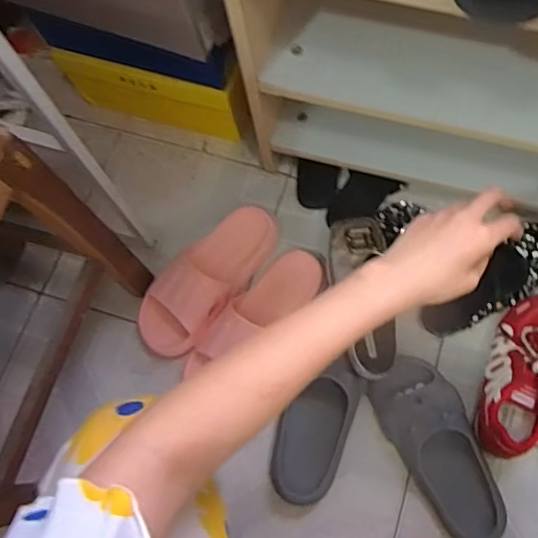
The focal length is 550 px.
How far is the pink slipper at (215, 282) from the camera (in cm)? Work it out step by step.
Edges: (266, 211), (144, 346)
True span across the view ≈ 27.4 cm
Span in pixels = √((266 - 144)² + (346 - 211)²) = 182 px
Depth = focal length × true span / span in pixels = 550 × 27.4 / 182 = 82.8 cm
